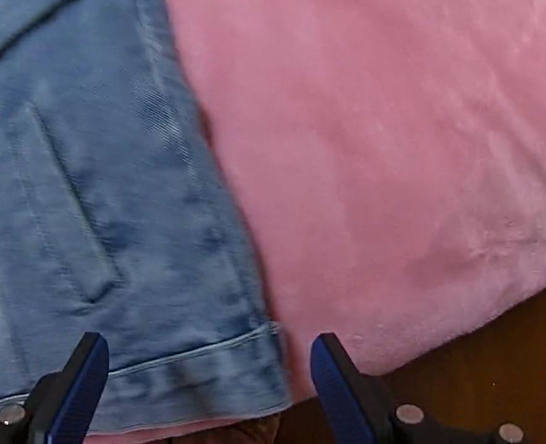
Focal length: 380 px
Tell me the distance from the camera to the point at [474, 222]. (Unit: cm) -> around 13.8 cm
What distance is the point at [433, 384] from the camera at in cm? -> around 62.1 cm
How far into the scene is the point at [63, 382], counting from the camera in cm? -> around 7.5 cm
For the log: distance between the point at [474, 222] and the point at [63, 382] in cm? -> around 15.1 cm
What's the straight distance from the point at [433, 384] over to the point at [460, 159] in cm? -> around 62.4 cm
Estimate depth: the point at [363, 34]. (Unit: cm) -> around 15.0 cm
